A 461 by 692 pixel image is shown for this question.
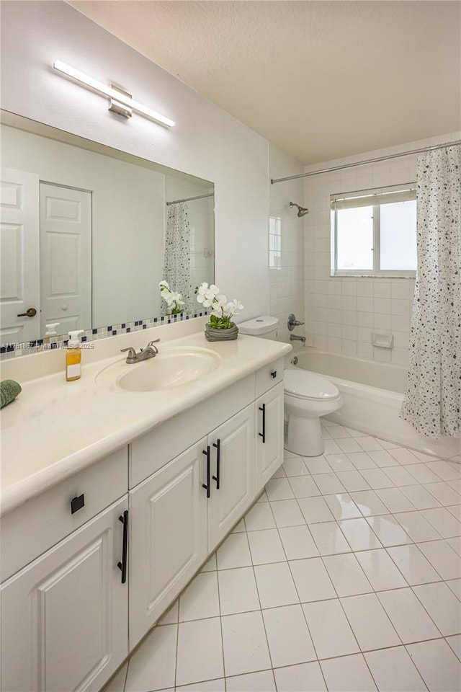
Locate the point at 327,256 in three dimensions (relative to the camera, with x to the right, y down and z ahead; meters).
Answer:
(0.94, -0.87, 3.13)

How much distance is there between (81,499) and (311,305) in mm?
2920

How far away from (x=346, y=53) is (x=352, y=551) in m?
2.30

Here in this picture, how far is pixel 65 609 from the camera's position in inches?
29.2

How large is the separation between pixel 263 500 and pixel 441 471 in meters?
1.16

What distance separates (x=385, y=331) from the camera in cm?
288

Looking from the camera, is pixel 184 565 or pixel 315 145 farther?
pixel 315 145

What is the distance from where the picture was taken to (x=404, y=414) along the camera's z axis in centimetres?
221

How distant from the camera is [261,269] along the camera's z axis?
8.29 feet

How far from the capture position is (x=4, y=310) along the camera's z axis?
43.5 inches

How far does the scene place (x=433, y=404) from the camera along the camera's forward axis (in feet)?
6.77

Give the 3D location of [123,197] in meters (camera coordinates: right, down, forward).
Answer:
(-0.49, -0.68, 1.48)

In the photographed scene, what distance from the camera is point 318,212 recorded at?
10.3 ft

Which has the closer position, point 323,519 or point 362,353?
point 323,519

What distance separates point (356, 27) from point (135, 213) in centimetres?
123

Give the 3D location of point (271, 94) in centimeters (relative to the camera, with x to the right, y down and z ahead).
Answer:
(24, -145, 187)

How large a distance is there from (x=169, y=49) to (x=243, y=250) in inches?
44.1

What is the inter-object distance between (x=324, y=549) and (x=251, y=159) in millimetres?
2426

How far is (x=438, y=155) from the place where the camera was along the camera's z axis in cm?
206

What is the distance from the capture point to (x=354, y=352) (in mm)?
3082

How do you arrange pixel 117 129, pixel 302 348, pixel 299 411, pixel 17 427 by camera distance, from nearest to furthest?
1. pixel 17 427
2. pixel 117 129
3. pixel 299 411
4. pixel 302 348

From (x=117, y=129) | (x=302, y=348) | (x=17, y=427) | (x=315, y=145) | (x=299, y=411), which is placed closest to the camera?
(x=17, y=427)

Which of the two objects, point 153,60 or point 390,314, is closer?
point 153,60
